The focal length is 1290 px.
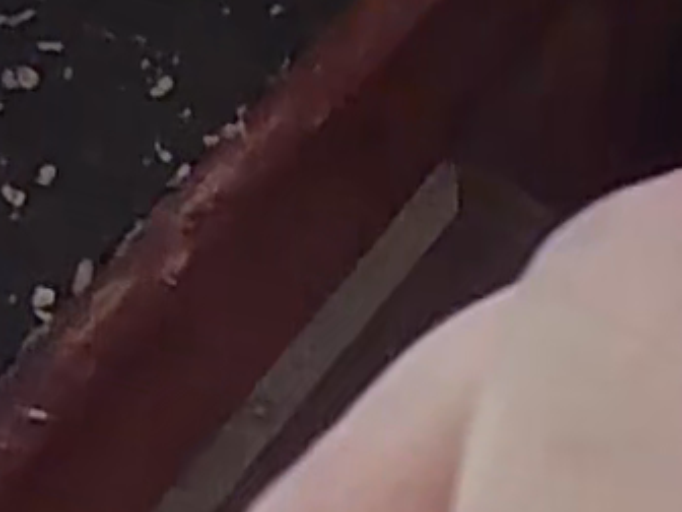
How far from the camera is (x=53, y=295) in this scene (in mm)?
204

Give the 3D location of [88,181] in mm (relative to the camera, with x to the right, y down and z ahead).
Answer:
(-42, -12, 215)

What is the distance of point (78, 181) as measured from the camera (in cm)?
21.5

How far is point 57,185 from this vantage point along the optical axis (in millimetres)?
215

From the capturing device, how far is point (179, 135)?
21.7 cm

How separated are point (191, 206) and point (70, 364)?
0.106 feet

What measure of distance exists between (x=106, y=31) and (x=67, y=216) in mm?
37

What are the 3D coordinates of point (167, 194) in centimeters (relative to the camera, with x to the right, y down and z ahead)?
(-2.9, -1.0, 21.2)

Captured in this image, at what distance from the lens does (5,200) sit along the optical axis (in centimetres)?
21.3

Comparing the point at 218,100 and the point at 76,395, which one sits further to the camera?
the point at 218,100

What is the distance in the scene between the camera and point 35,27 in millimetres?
228

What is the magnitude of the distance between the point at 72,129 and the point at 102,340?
40mm

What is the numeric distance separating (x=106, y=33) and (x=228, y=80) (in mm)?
24

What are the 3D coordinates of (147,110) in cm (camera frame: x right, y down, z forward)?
(-3.3, -2.5, 22.0)

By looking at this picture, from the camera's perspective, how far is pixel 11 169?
0.706 feet

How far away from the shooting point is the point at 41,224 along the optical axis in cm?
21.1

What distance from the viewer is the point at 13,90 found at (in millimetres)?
222

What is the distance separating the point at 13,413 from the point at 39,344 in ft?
0.040

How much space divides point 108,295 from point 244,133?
3.6 cm
